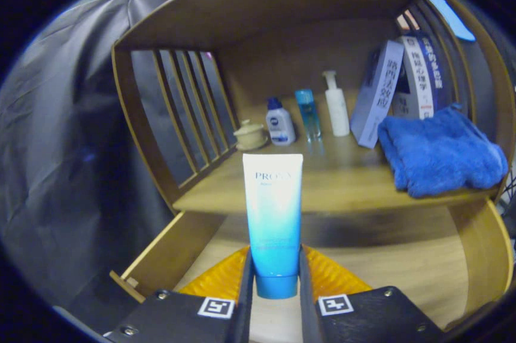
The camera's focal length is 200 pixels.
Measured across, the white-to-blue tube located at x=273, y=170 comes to three centimetres.
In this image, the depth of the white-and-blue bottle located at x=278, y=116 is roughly forty-five centimetres.
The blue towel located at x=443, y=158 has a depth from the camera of sixteen centimetres.
